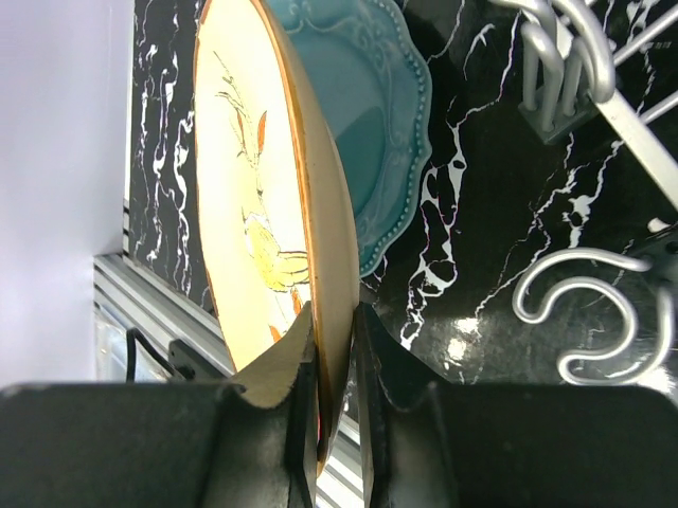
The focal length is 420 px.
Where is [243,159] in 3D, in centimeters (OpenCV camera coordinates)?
(-5.0, -5.0, 20.7)

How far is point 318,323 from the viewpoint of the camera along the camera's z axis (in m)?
0.11

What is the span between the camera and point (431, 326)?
258mm

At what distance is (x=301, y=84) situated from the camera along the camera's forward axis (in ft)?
0.39

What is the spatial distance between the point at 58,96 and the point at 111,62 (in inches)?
2.84

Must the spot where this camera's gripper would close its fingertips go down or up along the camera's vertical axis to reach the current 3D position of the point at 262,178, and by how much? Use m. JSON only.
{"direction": "up", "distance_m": 0.056}

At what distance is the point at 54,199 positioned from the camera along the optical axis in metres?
0.50

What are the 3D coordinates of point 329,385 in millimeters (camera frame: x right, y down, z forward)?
(-4, 34, 111)

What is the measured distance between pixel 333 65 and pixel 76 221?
0.44 metres

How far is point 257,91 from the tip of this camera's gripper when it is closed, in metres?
0.10

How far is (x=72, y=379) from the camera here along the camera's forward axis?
2.027ft

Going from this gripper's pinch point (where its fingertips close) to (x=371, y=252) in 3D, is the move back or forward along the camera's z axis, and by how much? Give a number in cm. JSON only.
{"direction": "forward", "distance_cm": 10.1}

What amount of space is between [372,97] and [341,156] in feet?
0.13

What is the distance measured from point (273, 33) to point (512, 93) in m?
0.14

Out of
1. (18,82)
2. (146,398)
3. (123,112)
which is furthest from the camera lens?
(123,112)

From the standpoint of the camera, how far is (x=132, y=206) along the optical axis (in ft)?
1.56

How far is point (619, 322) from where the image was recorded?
19.5 centimetres

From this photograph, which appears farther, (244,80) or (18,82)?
(18,82)

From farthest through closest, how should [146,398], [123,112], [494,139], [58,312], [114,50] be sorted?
[58,312] → [123,112] → [114,50] → [494,139] → [146,398]

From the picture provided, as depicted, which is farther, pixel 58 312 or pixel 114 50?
pixel 58 312

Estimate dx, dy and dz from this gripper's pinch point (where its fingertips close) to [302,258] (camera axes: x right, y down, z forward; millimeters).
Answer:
(-15, -19, 24)

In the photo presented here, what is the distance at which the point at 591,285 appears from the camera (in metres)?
0.14

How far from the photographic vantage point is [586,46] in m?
0.10

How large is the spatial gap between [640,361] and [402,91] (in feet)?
0.58

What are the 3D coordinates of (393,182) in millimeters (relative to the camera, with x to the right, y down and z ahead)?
(29, -44, 240)

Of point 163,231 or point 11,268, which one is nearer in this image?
point 163,231

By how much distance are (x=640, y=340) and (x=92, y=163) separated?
583 mm
